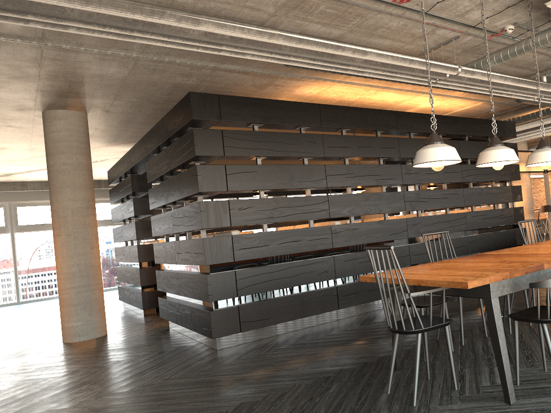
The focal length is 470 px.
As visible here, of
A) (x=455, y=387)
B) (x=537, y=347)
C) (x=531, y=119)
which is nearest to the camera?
(x=455, y=387)

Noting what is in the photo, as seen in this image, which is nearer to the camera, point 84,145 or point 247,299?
point 247,299

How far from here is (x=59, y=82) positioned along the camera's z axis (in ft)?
20.7

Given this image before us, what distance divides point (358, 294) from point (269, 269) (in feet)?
4.10

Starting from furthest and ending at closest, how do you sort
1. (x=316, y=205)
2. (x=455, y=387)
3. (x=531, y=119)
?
(x=531, y=119), (x=316, y=205), (x=455, y=387)

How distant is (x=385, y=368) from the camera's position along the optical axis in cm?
368

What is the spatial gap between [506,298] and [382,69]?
2.57 metres

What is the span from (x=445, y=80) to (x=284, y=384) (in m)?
3.53

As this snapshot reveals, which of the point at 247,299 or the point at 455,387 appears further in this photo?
the point at 247,299

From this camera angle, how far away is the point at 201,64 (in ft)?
18.6

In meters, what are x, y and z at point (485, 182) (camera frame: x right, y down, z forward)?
(3.53, -0.42, 7.55)

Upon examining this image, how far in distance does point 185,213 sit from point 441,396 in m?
3.83

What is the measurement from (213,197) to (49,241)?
581 cm

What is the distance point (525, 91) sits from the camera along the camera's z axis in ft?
18.1

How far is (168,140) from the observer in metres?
6.54

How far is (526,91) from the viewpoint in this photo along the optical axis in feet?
18.1

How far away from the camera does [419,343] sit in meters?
2.90

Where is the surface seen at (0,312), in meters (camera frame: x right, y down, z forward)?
(-5.88, 2.41, 13.08)

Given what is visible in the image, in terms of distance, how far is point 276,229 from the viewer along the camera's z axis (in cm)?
1695

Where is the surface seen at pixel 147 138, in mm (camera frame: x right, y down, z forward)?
(-1681, -941, 7462)

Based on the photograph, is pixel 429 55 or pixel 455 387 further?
pixel 429 55

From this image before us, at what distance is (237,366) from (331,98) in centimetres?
419

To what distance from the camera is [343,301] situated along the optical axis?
5964mm
